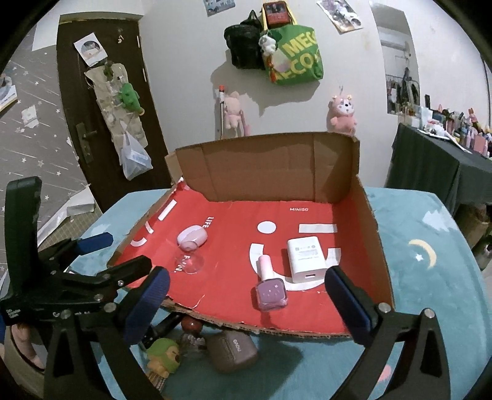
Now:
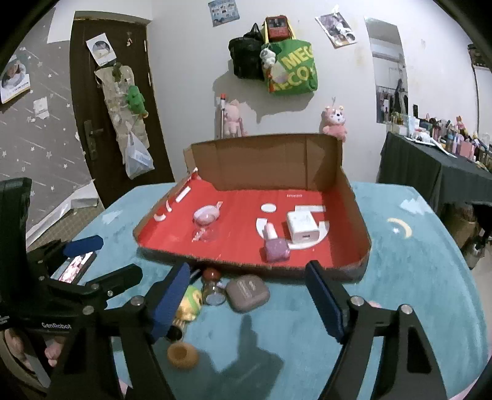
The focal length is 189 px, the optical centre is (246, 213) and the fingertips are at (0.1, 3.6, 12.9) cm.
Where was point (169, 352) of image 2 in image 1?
out of view
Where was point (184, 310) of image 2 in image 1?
[158, 370]
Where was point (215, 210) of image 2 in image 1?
[202, 232]
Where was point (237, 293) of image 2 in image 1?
[219, 352]
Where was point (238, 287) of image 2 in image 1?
[220, 346]
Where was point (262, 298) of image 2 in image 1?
[247, 363]
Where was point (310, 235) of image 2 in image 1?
[315, 274]
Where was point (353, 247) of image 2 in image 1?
[368, 284]
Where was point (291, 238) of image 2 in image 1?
[291, 276]
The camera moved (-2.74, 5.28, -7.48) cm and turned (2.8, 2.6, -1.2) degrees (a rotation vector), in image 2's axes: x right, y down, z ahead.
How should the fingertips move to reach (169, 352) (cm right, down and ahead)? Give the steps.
Same point in image 1: out of view, so can't triangulate
Estimated depth ≈ 15.6 cm
Right of the camera ≈ -8.6 cm
Down from the camera ≈ 15.6 cm
From the fingertips = (right, down, depth) - fingertips = (-8.6, 15.6, 15.6) - (0.1, 3.6, 12.9) = (-8.7, 12.0, 2.7) cm
Between the fingers? no
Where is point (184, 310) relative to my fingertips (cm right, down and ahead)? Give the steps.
Same point in image 1: (158, 370)
Lens distortion: too large to triangulate
Estimated depth ≈ 19.1 cm
Right of the camera ≈ -7.3 cm
Down from the camera ≈ 11.4 cm
From the fingertips = (right, down, depth) - fingertips = (-7.3, 11.4, 19.1) - (0.1, 3.6, 12.9) = (-7.4, 7.8, 6.2) cm
Between the fingers? no
